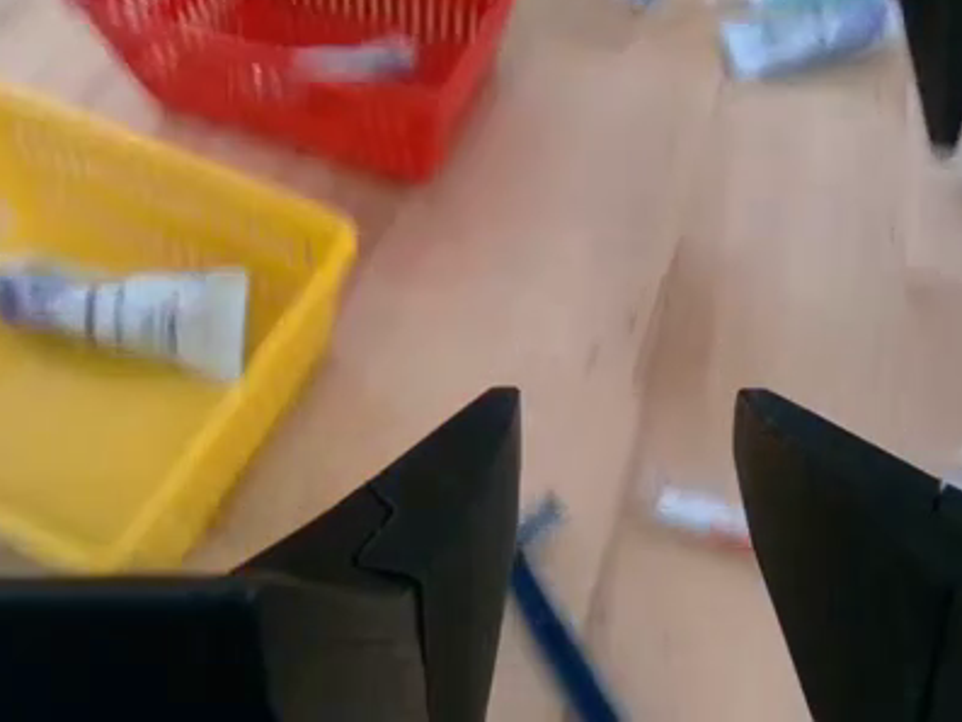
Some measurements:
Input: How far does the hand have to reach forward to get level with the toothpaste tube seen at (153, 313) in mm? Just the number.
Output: 133
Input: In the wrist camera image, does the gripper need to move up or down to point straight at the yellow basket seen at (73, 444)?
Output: down
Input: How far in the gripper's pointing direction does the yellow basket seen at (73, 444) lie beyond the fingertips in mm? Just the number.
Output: 115
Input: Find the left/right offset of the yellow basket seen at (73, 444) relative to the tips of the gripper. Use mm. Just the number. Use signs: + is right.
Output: -162
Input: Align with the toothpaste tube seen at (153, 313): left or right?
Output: left
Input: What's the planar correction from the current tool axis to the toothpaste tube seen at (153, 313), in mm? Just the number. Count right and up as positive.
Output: (-140, -35)
